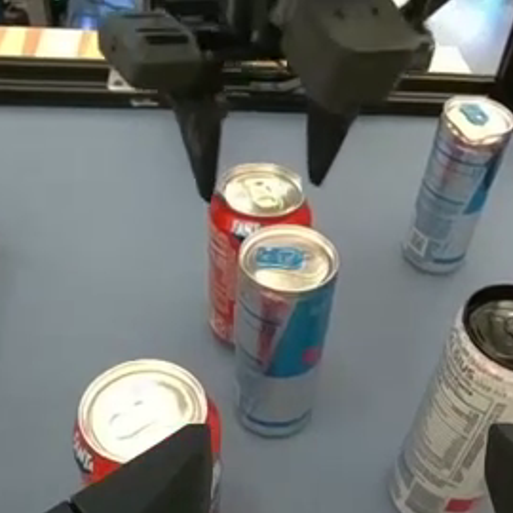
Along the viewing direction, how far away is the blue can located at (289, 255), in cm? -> The camera is 31.8 cm from the blue can located at (289, 255).
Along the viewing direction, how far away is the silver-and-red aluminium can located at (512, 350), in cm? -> The camera is 26.3 cm from the silver-and-red aluminium can located at (512, 350).
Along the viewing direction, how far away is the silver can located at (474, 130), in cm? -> The camera is 43.9 cm from the silver can located at (474, 130).
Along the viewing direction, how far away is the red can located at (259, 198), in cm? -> The camera is 37.0 cm from the red can located at (259, 198).
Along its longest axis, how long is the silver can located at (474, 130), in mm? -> 143 mm.
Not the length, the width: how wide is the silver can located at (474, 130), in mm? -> Around 51 mm, I'd say.
